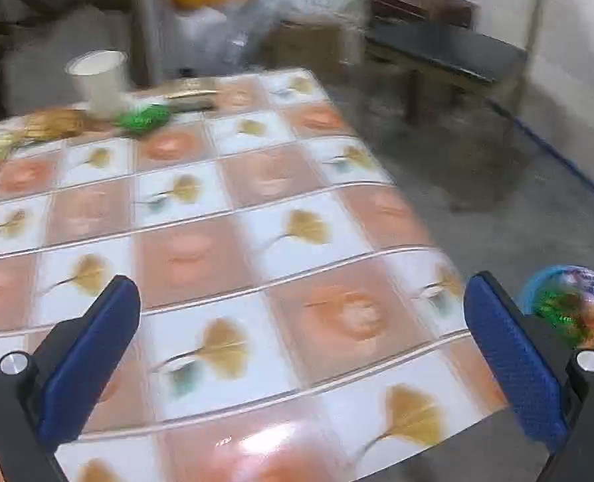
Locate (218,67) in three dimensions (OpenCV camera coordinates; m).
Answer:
(-0.285, -0.609, 1.343)

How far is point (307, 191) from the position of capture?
413mm

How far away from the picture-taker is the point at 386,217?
15.31 inches

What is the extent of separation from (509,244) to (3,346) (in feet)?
3.61

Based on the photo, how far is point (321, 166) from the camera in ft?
1.46

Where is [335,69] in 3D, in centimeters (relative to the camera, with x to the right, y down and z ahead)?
(16.7, -73.1, 164.0)

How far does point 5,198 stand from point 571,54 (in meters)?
1.59

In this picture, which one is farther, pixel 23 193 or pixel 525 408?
pixel 23 193

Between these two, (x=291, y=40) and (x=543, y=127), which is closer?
(x=543, y=127)

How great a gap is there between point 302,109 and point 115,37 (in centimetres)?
126.9

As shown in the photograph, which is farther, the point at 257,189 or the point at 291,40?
the point at 291,40

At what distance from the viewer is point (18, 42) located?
3.861 ft

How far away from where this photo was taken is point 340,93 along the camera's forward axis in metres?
1.64

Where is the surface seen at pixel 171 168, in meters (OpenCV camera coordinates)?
(-0.144, -0.080, 0.448)

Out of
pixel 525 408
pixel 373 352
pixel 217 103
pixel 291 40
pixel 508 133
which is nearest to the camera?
pixel 525 408

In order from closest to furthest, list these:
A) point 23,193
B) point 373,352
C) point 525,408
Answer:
1. point 525,408
2. point 373,352
3. point 23,193

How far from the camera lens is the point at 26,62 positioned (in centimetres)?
113.6

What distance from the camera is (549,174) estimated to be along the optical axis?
121.8 cm

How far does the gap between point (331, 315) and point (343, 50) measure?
155.5 centimetres

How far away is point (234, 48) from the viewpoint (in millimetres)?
1283

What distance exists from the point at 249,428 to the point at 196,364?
61 mm

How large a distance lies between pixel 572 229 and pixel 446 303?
1.01 m

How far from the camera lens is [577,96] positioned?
1.11 meters
